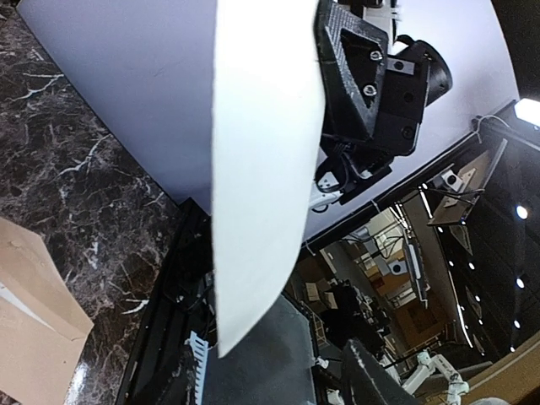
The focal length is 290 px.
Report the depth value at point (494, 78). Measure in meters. 0.540 m.
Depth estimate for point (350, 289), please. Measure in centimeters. 340.6 cm.
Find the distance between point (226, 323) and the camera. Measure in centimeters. 9.2 cm.
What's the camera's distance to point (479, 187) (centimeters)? 48.8 cm.
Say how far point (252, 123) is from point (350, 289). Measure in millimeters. 3678 mm.
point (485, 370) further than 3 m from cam No.
